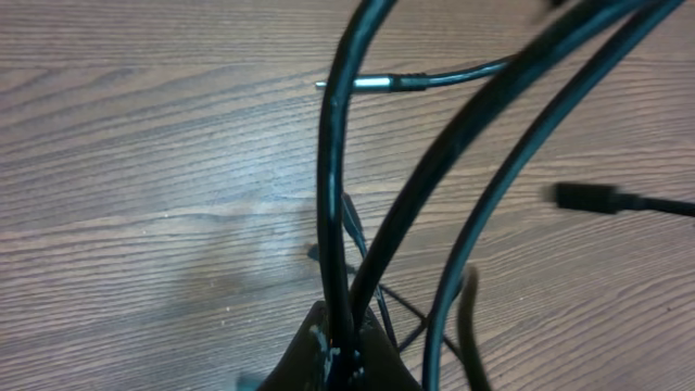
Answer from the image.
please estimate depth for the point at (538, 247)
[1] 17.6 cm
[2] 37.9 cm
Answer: [2] 37.9 cm
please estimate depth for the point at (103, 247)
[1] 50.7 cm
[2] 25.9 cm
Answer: [2] 25.9 cm
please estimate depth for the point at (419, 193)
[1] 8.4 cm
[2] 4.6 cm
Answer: [1] 8.4 cm
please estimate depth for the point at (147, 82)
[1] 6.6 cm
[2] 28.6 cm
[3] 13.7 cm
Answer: [2] 28.6 cm
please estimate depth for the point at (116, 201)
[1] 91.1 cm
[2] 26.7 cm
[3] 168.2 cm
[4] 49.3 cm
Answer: [2] 26.7 cm
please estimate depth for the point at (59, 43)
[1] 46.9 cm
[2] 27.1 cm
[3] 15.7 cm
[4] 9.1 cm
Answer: [2] 27.1 cm
